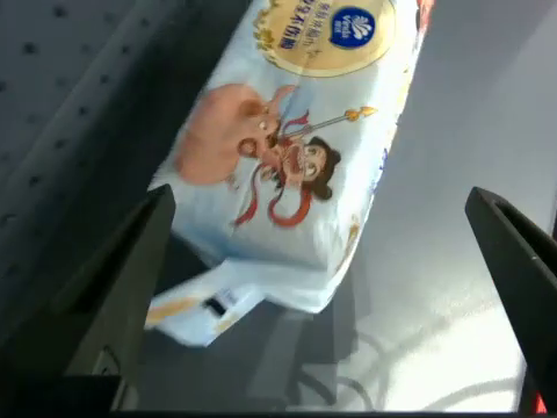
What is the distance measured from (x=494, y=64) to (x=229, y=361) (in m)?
0.268

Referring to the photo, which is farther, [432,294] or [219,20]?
[219,20]

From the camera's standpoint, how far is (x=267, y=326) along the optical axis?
21.8cm

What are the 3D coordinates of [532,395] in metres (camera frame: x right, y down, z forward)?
(0.129, 0.095, 0.188)

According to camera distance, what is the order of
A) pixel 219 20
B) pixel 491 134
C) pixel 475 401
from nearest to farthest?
pixel 475 401 → pixel 491 134 → pixel 219 20

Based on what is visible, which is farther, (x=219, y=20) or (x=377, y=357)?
(x=219, y=20)

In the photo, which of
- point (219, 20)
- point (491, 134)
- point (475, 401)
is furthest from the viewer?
point (219, 20)

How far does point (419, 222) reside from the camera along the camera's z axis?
0.755ft

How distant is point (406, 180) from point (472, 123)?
6.3cm

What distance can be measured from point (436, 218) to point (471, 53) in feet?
0.443

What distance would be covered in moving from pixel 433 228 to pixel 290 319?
101 mm

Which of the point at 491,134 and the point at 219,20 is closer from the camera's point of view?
the point at 491,134

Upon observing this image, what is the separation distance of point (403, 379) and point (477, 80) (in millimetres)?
206

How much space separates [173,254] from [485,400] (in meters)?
0.194

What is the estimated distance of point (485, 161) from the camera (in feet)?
0.786

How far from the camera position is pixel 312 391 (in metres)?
0.202

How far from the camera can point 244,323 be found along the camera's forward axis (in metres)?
0.220

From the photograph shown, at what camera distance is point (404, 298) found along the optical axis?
21.4cm

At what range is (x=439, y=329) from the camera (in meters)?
0.205

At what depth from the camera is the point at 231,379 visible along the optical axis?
209 millimetres

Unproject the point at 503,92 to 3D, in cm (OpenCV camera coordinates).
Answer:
(15.5, -8.0, 25.8)

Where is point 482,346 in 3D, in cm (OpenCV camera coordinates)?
(10.9, 7.4, 19.9)

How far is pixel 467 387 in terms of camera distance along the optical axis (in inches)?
7.59
